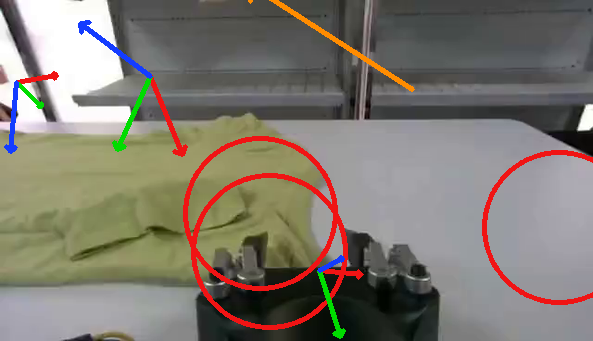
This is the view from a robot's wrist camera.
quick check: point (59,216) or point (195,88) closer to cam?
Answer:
Point (59,216)
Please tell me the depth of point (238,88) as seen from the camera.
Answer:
Approximately 1.068 metres
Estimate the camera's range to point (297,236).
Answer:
Approximately 0.259 metres
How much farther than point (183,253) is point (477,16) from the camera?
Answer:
Approximately 0.906 metres
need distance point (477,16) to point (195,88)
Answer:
Approximately 1.081 metres
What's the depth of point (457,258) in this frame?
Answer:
Approximately 0.237 metres
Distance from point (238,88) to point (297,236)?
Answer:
Approximately 0.909 metres
